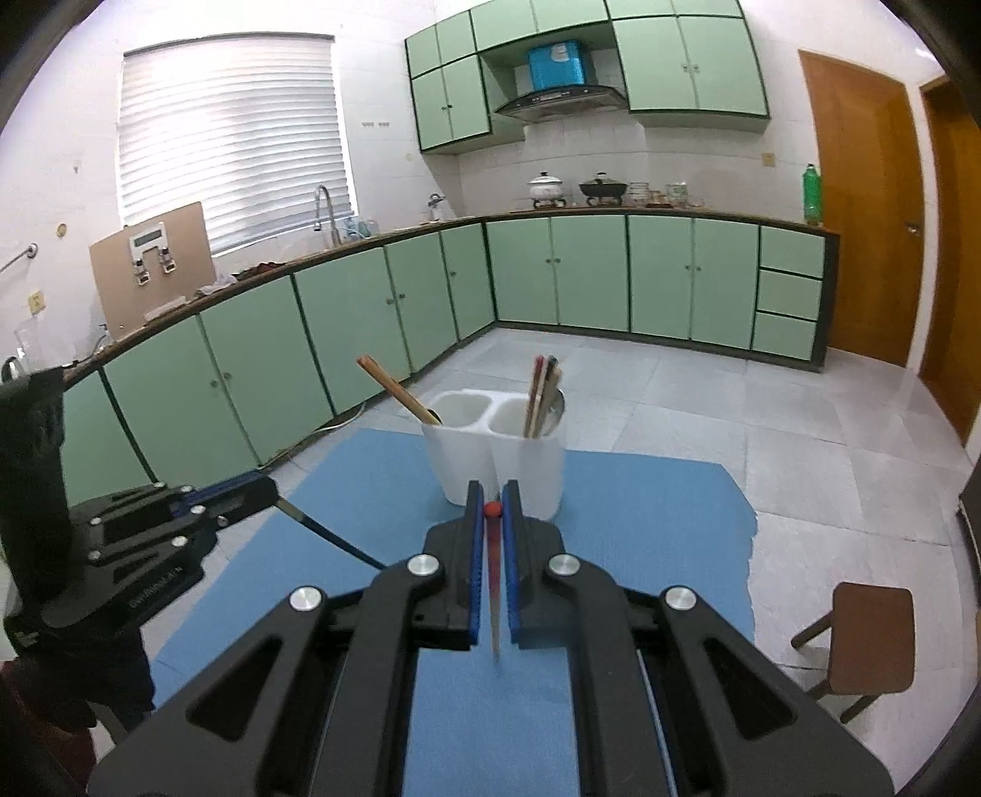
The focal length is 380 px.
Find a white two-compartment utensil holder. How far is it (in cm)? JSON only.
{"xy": [478, 441], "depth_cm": 36.8}
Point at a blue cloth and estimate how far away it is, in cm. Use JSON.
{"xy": [386, 491], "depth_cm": 48.0}
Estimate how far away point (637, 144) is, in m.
1.855
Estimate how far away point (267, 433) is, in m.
1.342
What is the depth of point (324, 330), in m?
1.479
